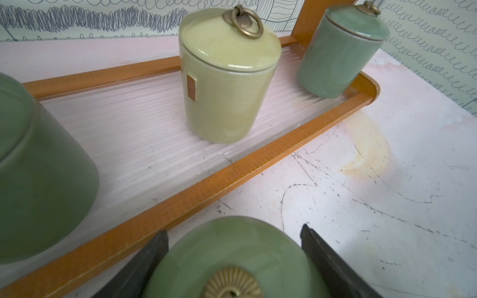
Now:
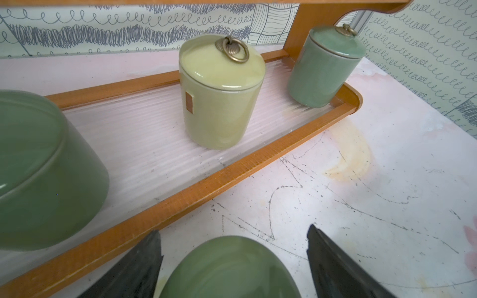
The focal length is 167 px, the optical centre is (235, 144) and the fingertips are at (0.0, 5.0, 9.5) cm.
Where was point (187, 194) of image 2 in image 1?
[190, 194]
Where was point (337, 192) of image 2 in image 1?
[354, 190]
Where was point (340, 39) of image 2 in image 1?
[361, 19]
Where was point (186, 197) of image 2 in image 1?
[188, 198]
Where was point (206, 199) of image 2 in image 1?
[211, 200]
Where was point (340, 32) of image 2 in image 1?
[362, 10]
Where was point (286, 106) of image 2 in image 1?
[296, 96]
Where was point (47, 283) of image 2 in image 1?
out of view
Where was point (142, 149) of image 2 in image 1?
[139, 143]
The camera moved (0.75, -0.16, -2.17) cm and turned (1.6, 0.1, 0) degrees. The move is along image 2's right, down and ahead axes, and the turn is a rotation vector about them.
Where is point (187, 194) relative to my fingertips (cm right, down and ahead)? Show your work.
In image 1: (190, 194)
Lens distortion: small
Corrected for the turn = (190, 194) rotated by (-1.6, -0.1, 0) degrees = (189, 199)
Parallax in y = 199 − 194 = 5 px, too small to triangulate
Depth ≈ 15.7 cm
Right of the camera ≈ -4.5 cm
Down from the camera ≈ 4.3 cm
From the fingertips = (right, down, depth) − fingertips = (-4.5, 4.3, 15.7) − (0.0, 5.0, 9.5) = (-4.5, -0.7, 6.2) cm
Is that point where the fingertips would close? no
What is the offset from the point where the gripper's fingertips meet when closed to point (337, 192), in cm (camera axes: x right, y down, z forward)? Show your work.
In image 1: (354, 190)
Lens distortion: small
Corrected for the turn = (354, 190) rotated by (-1.6, -0.1, 0) degrees = (355, 195)
Parallax in x = 355 − 337 = 18 px
Pixels from centre = 355 − 235 = 120 px
Depth = (focal length × move right − pixels from centre × move ahead) ÷ parallax = (167 × 0.75 − 120 × (-2.17)) ÷ 18 = (125.25 − (-260.4)) ÷ 18 = 385.65 ÷ 18 = 21.4 cm
Right of the camera ≈ 13.1 cm
Down from the camera ≈ 5.7 cm
From the fingertips = (right, down, depth) − fingertips = (13.1, 5.7, 21.4) − (0.0, 5.0, 9.5) = (13.1, 0.7, 11.9) cm
Is that point where the fingertips would close? no
